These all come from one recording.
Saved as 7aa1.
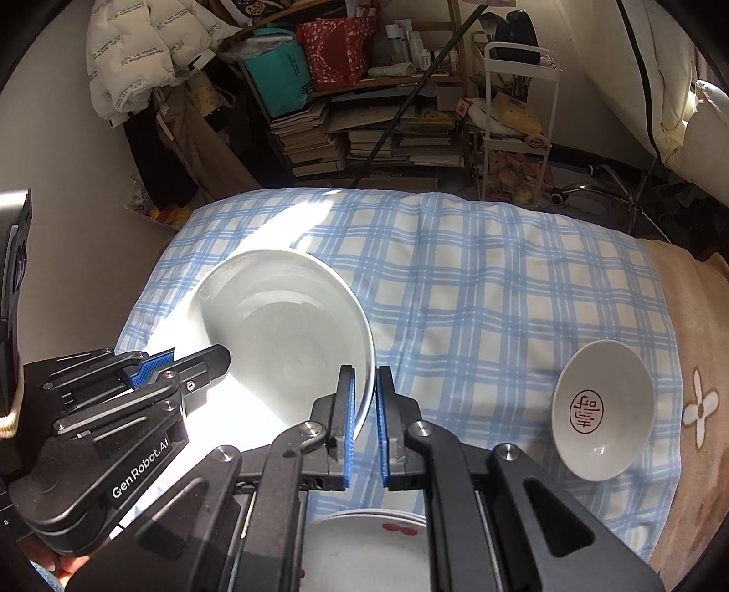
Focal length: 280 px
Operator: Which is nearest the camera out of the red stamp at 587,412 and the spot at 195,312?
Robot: The spot at 195,312
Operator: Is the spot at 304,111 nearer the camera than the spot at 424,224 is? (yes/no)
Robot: No
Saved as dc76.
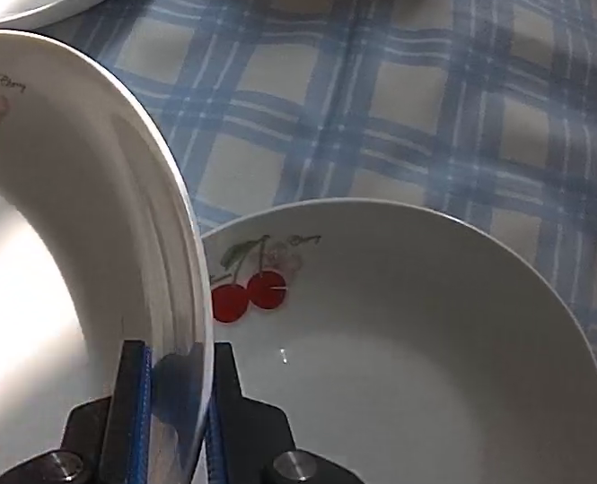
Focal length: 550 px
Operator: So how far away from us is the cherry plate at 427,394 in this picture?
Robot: 18.9cm
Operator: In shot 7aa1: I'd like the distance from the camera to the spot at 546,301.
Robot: 24.9cm
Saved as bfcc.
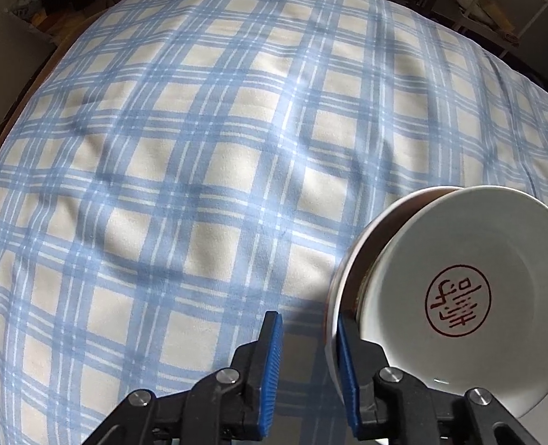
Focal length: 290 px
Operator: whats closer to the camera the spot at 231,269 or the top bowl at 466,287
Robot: The top bowl at 466,287
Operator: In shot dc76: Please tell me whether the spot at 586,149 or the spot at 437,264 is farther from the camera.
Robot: The spot at 586,149
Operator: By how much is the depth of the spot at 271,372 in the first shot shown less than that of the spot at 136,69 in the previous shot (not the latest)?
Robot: 7.0cm
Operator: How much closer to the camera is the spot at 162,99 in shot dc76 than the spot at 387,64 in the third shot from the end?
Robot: 42.6cm
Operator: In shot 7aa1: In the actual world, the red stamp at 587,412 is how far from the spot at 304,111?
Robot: 102.8cm
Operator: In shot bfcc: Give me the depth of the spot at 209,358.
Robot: 14.3cm
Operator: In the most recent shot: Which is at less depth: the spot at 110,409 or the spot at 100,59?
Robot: The spot at 110,409
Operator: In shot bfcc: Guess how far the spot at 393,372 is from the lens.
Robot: 7.0cm
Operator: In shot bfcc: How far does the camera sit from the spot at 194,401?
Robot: 6.4cm
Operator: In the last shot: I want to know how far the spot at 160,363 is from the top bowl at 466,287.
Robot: 16.5cm
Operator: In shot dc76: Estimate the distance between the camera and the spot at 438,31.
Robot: 22.8cm
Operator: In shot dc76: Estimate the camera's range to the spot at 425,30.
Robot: 22.9cm
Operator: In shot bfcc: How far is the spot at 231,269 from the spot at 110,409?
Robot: 11.7cm
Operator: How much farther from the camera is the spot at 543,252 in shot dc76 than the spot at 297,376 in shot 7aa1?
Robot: 4.7cm
